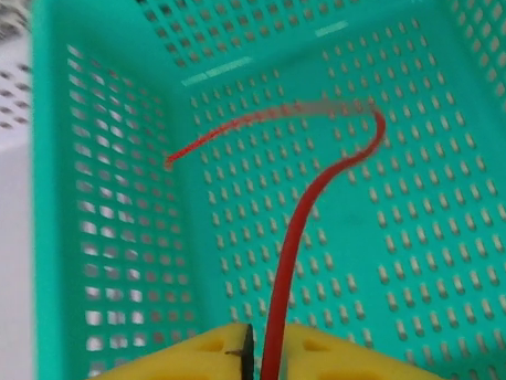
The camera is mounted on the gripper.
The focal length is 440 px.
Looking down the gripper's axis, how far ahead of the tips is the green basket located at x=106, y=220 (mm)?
Approx. 117 mm.

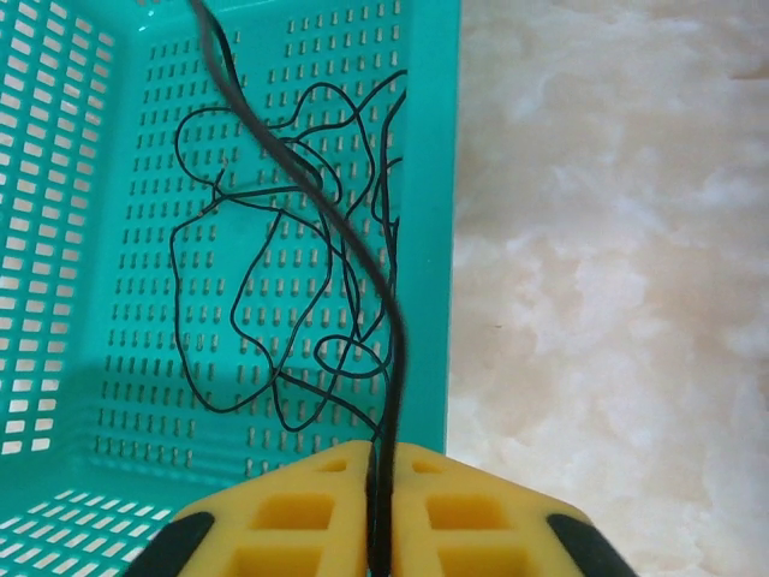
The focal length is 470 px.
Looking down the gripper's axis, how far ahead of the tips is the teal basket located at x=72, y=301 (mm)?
Approx. 169 mm.

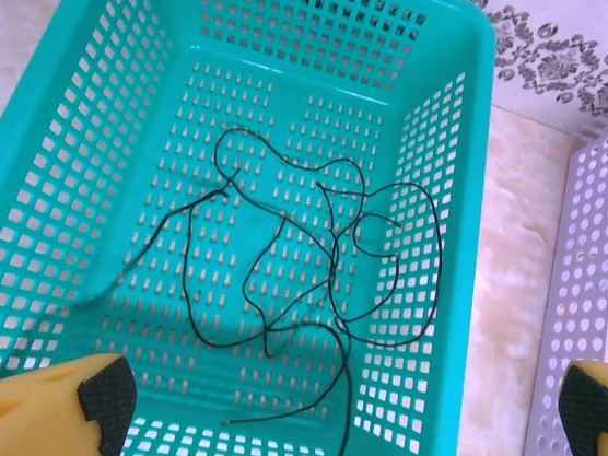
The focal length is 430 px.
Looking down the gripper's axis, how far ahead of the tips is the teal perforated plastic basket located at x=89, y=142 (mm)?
Approx. 189 mm.

